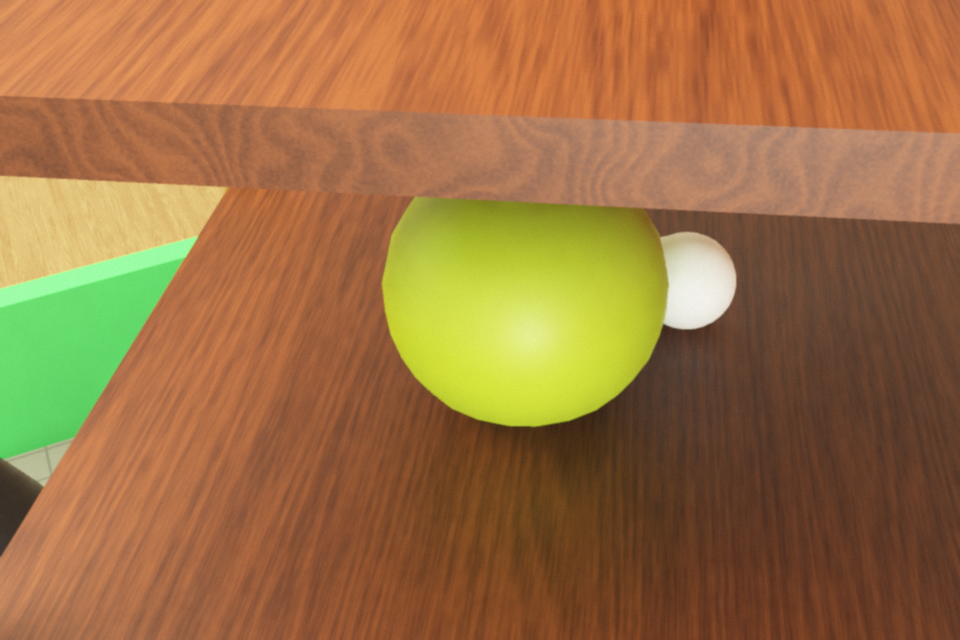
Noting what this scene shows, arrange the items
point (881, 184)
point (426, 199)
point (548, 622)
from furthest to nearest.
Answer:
1. point (426, 199)
2. point (548, 622)
3. point (881, 184)

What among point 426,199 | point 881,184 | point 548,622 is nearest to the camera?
point 881,184

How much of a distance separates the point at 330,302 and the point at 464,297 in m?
0.100

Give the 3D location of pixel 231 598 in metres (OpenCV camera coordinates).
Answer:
(-0.059, 0.066, 0.258)

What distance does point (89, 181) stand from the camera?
256.1 centimetres

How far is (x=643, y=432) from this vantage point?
297 mm

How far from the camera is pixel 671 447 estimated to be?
0.292 meters

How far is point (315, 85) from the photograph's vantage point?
147mm

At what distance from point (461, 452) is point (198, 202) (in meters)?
2.290

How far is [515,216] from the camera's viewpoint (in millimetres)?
259

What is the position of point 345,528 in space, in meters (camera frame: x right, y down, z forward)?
(-0.034, 0.052, 0.274)

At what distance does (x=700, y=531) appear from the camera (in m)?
0.269

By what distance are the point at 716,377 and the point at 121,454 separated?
0.168 metres

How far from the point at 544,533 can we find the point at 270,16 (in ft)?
0.498

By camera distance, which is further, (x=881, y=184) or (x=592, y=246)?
(x=592, y=246)

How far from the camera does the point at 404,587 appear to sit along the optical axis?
25.9 centimetres

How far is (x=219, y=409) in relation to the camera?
31.0cm

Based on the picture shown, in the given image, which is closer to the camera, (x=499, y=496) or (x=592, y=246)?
(x=592, y=246)

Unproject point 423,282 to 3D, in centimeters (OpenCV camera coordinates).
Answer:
(-1.4, -0.9, 26.5)

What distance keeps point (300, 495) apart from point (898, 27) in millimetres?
188

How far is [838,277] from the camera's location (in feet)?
1.143
